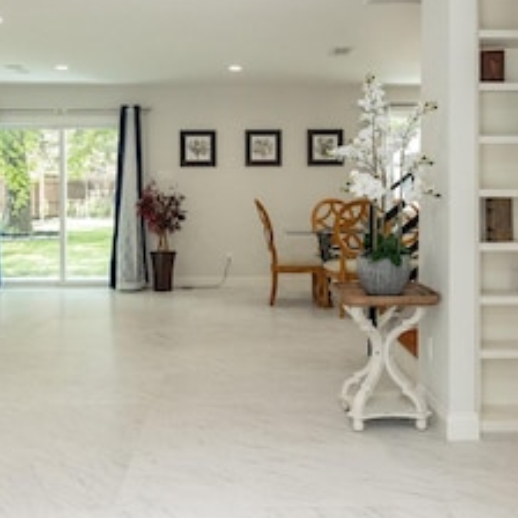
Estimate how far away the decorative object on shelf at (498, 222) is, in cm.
373.2
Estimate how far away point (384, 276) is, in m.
3.607
